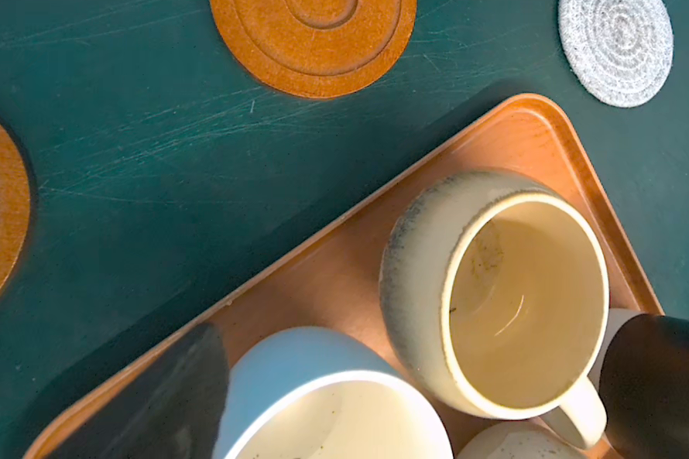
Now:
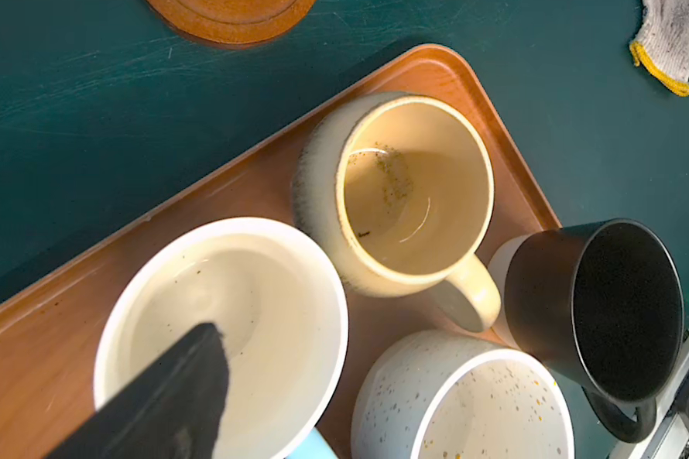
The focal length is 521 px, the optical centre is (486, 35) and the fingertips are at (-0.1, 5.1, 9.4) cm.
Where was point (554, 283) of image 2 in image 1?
[663, 393]
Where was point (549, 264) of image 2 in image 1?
[651, 364]
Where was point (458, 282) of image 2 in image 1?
[566, 407]
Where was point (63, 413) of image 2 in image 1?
out of view
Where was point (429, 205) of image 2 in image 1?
[524, 295]
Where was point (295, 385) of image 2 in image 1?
out of view
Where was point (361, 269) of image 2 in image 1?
[465, 401]
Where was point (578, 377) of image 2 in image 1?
out of view
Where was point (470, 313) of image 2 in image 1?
[573, 434]
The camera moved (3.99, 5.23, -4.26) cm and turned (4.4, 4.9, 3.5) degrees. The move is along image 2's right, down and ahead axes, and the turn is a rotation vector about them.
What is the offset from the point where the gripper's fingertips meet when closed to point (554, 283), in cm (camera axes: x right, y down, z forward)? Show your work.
Match in image 1: (663, 393)
Lens distortion: small
Corrected for the turn = (663, 393) rotated by (-4.4, -4.9, -3.5) degrees = (646, 433)
Shift in y = 433 − 283 = 150 px
Pixels from centre = 433 − 35 = 398 px
Depth = (focal length × move down − pixels from centre × move ahead) ÷ shift = (521 × 5.23 − 398 × (-4.26)) ÷ 150 = (2724.83 − (-1695.48)) ÷ 150 = 4420.31 ÷ 150 = 29.5 cm
Right of the camera ≈ 3.9 cm
Down from the camera ≈ 13.0 cm
Offset = (right, down, depth) − fingertips = (3.9, 13.0, 29.5) − (-0.1, 5.1, 9.4) = (4.0, 7.9, 20.1) cm
Is that point where the fingertips would close? no
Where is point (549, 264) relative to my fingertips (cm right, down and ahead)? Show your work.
Match in image 1: (651, 364)
Lens distortion: small
Corrected for the turn = (651, 364) rotated by (-4.4, -4.9, -3.5) degrees = (632, 404)
Shift in y = 404 − 264 = 140 px
Pixels from centre = 404 − 35 = 369 px
Depth = (focal length × move down − pixels from centre × move ahead) ÷ shift = (521 × 5.23 − 369 × (-4.26)) ÷ 140 = (2724.83 − (-1571.94)) ÷ 140 = 4296.77 ÷ 140 = 30.7 cm
Right of the camera ≈ 3.7 cm
Down from the camera ≈ 12.5 cm
Offset = (right, down, depth) − fingertips = (3.7, 12.5, 30.7) − (-0.1, 5.1, 9.4) = (3.8, 7.4, 21.3) cm
Is that point where the fingertips would close? no
